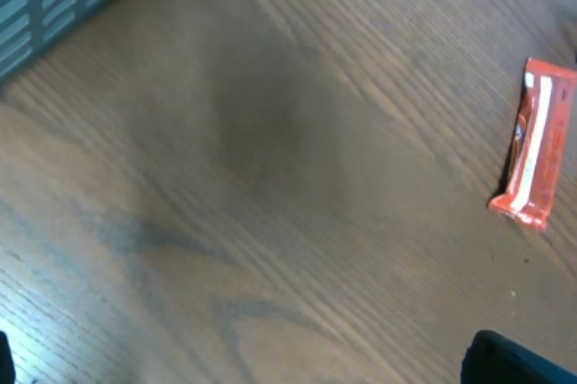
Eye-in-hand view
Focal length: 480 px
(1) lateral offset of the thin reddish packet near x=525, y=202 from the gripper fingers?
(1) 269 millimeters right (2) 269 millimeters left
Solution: 1
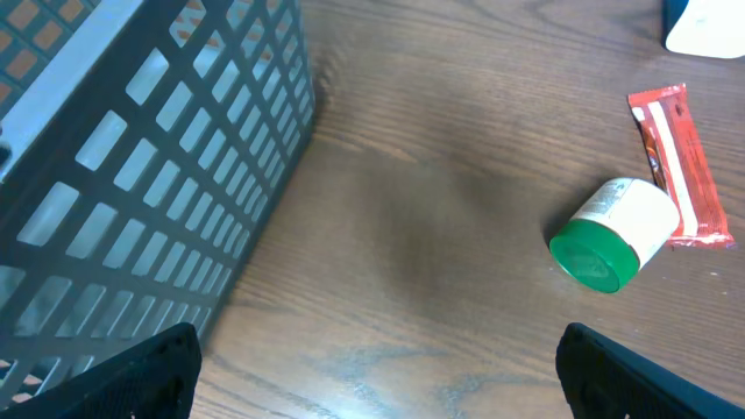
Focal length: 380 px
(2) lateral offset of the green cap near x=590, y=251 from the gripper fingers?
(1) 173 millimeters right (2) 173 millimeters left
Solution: 1
